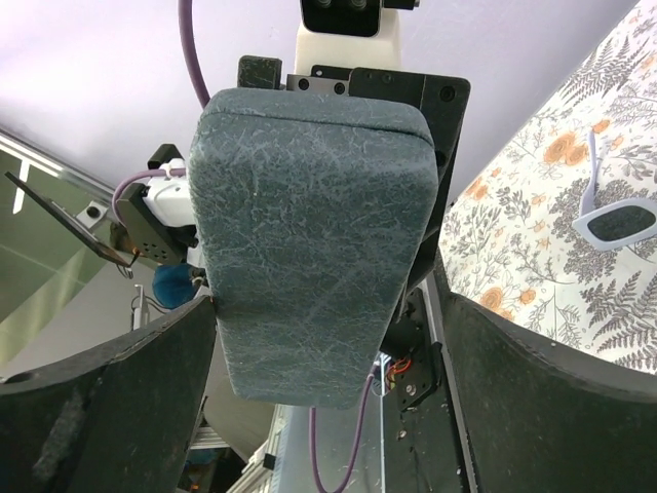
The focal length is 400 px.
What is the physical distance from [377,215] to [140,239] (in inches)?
16.89

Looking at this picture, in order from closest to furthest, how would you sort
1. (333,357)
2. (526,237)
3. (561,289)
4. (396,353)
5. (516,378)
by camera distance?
1. (516,378)
2. (333,357)
3. (561,289)
4. (526,237)
5. (396,353)

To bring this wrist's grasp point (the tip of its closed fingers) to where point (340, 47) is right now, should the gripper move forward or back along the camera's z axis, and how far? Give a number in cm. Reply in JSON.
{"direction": "forward", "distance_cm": 6.7}

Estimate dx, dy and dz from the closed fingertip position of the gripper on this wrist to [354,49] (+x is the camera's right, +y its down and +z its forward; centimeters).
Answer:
(1.4, -12.8, 6.7)

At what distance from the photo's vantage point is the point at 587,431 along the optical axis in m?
0.06

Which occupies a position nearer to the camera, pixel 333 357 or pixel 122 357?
pixel 122 357

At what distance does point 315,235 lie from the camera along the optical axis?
0.366 feet

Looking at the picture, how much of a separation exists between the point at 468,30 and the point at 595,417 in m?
0.70

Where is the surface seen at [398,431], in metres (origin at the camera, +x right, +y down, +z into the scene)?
(0.084, 0.230, 0.509)

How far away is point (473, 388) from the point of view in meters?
0.12

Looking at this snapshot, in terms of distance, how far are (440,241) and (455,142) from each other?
50.0 centimetres

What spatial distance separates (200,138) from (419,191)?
56 millimetres

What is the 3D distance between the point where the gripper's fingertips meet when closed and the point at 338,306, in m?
0.01

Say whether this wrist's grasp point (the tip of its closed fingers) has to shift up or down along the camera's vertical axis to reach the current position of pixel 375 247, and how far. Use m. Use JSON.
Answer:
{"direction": "up", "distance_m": 0.020}

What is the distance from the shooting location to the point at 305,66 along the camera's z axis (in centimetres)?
22.3

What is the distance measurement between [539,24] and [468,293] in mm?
436

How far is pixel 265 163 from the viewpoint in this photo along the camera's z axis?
0.10 meters

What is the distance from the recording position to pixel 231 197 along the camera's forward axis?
0.339ft

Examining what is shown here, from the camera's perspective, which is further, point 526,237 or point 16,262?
point 16,262

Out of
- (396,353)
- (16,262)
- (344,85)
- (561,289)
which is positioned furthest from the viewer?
(16,262)

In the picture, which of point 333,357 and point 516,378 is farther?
point 333,357

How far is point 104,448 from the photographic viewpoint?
0.245 feet

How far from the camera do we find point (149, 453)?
0.303 ft

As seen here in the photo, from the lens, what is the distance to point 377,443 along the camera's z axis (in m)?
0.54

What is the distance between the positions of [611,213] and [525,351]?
32.9 centimetres

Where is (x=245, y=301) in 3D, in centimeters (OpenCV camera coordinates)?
(-3.0, 1.7, 13.8)

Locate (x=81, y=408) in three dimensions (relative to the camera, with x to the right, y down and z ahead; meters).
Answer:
(-0.043, 0.027, 0.068)
